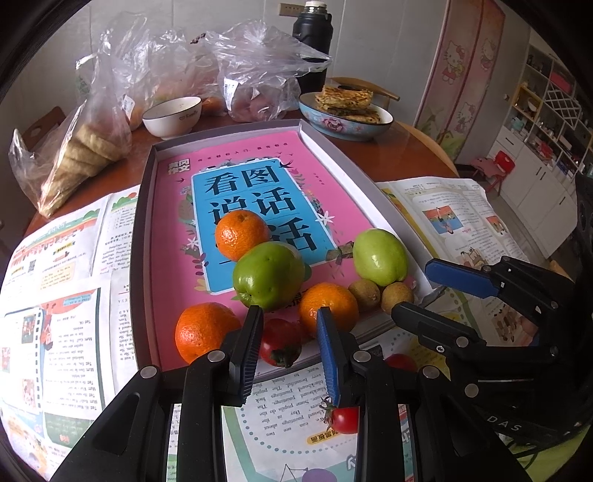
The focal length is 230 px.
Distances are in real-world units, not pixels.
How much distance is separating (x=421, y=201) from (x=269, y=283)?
258 mm

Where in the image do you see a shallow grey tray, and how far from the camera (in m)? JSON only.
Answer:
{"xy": [146, 222], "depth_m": 0.190}

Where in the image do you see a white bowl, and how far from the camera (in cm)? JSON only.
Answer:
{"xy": [172, 116], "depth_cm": 28.1}

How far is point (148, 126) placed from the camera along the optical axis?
0.291m

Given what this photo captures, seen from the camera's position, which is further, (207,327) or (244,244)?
(244,244)

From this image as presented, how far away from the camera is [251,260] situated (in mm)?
135

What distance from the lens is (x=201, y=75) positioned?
331 millimetres

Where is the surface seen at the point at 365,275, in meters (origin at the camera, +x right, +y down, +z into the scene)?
(0.054, 0.016, 0.164)

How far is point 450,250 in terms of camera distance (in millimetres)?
228

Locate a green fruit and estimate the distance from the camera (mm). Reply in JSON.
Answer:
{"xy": [268, 276], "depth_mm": 131}

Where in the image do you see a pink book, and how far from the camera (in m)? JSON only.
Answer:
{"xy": [333, 207], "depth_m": 0.231}

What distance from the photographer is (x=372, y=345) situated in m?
0.159

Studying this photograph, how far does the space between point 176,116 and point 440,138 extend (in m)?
2.023

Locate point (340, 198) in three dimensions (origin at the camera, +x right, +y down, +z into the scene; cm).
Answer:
(5.3, -6.1, 24.2)

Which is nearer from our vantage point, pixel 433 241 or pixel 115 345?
pixel 115 345

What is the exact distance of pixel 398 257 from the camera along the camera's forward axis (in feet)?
0.501

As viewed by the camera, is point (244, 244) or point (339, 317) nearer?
point (339, 317)

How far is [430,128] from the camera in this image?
1.358 m

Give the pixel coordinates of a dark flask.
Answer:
(311, 33)

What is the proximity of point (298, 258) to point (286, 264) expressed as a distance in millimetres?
17

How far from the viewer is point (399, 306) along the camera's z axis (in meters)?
0.121

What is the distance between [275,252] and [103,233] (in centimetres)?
22.3

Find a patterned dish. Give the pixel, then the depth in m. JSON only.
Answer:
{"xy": [333, 124], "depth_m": 0.322}
